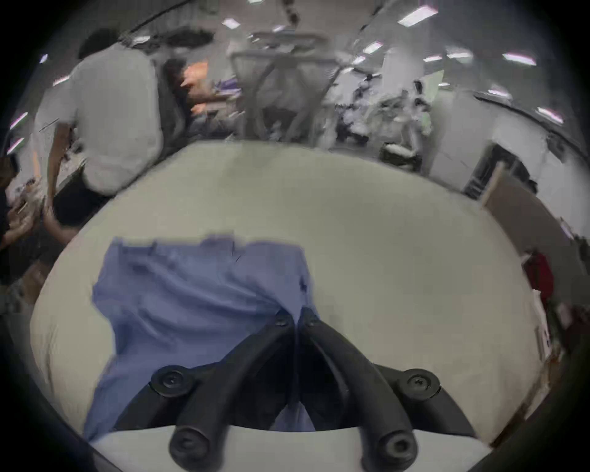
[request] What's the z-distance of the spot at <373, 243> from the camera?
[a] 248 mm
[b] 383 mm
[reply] [b]
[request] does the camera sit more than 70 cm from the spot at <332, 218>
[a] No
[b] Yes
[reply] [a]
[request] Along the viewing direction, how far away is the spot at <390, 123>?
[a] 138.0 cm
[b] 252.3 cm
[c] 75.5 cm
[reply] [b]
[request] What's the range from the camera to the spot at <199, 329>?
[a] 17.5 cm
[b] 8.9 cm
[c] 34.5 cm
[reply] [a]
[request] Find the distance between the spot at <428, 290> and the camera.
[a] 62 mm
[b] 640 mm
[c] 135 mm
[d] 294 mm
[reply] [d]
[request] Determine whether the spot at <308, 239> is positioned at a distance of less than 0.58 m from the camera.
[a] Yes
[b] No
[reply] [a]
